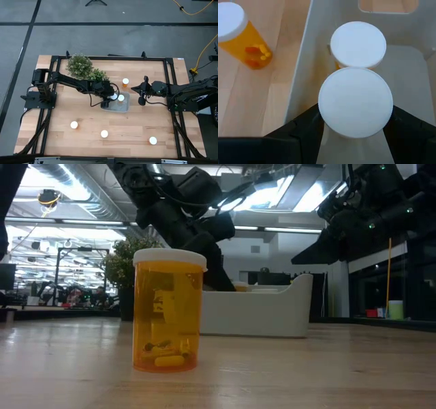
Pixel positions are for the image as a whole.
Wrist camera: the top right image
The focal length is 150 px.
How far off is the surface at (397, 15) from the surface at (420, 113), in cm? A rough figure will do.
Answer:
10 centimeters.
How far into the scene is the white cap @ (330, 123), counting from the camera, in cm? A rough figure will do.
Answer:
8 centimeters.
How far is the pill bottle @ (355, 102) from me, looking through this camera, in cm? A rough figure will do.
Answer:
8 centimeters.
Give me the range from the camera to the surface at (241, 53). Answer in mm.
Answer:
166 millimeters.
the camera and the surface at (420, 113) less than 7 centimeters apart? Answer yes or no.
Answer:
No.
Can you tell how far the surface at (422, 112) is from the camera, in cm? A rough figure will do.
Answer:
14 centimeters.
